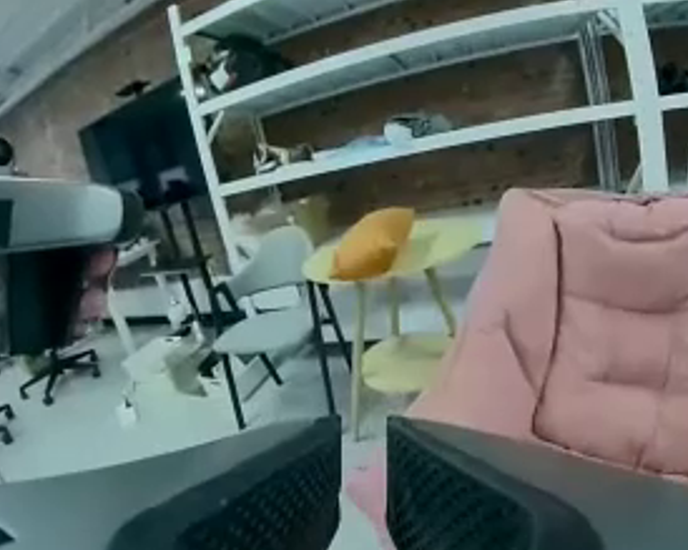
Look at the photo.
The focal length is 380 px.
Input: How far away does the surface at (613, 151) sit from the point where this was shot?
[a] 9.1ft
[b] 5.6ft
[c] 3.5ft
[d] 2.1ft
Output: [b]
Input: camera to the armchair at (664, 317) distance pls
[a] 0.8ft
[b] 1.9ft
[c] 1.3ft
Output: [b]
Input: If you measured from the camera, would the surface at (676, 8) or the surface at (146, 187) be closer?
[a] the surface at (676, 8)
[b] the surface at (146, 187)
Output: [a]
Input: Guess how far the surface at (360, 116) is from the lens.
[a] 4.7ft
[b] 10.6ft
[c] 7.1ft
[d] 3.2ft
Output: [c]
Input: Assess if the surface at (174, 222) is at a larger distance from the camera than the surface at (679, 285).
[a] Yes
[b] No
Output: [a]
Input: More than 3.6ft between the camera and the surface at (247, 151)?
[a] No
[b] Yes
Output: [b]
